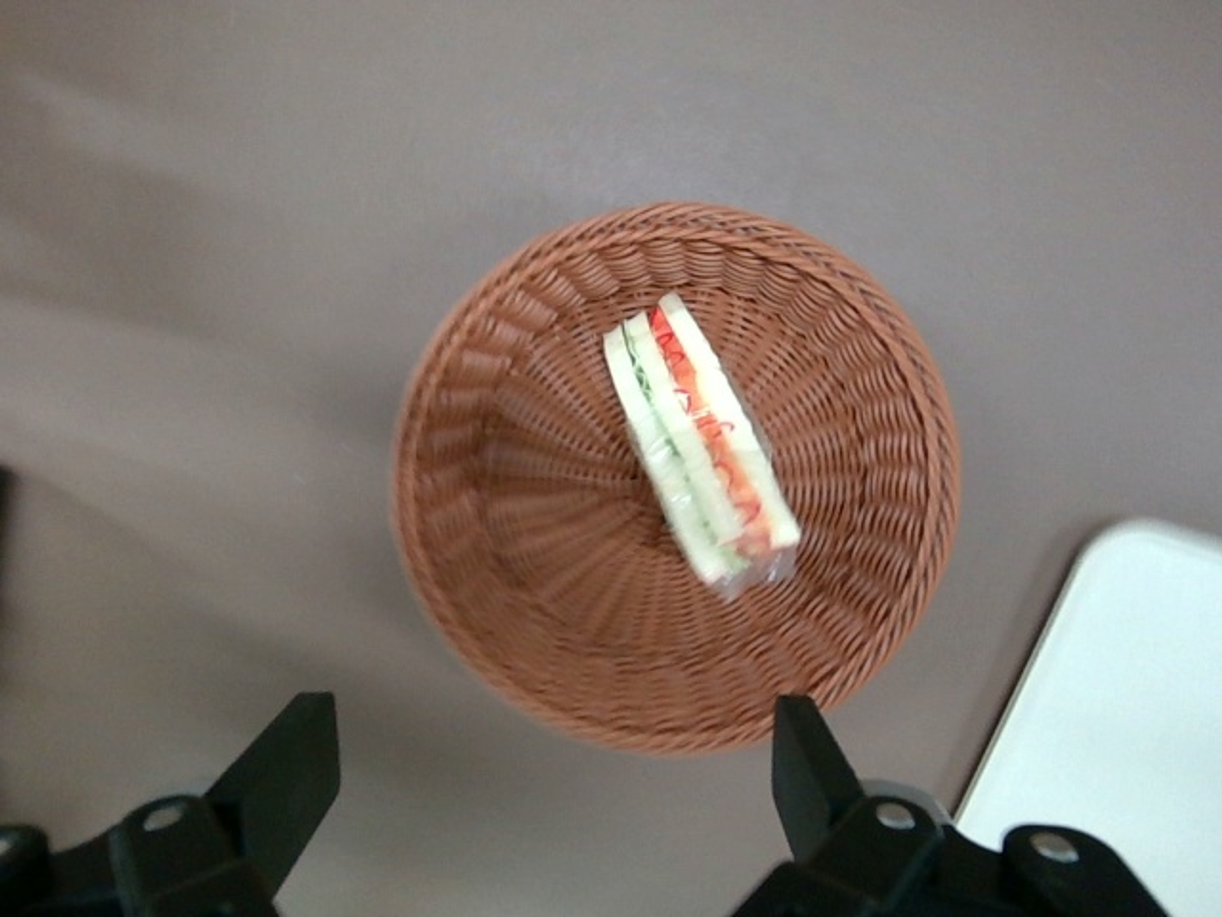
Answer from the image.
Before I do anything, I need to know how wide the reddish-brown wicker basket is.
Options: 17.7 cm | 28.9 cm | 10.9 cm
28.9 cm
